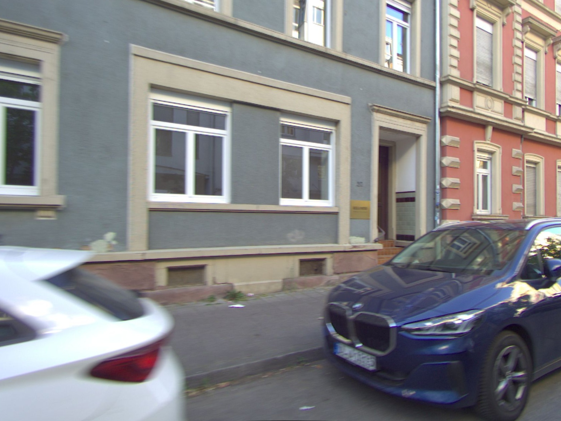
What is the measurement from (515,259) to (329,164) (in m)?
4.90

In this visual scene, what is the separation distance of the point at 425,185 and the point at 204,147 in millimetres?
6936

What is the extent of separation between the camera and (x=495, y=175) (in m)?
10.2

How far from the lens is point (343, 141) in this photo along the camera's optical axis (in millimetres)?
7536

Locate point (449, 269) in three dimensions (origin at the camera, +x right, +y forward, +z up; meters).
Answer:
(1.59, 3.21, -0.54)

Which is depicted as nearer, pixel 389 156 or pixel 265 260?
pixel 265 260

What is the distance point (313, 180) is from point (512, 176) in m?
6.43

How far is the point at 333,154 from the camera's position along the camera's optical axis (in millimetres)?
7622

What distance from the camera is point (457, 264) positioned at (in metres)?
3.43

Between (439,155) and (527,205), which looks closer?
(439,155)

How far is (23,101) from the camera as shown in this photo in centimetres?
505

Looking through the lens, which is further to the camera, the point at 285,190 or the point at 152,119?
the point at 285,190

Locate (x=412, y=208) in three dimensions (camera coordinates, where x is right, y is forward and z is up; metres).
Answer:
(3.44, 8.92, 0.04)

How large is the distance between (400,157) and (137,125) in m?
6.64

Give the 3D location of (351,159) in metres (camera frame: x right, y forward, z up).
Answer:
(1.59, 7.63, 1.09)

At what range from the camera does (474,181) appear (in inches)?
397

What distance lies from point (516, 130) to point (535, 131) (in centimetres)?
123

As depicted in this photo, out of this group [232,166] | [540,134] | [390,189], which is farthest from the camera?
[540,134]

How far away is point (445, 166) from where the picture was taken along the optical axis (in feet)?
29.9

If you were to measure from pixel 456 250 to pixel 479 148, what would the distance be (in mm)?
6555

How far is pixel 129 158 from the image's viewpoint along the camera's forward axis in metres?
5.49

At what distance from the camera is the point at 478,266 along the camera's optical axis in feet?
10.7

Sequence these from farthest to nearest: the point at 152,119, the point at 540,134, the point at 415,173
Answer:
the point at 540,134 → the point at 415,173 → the point at 152,119
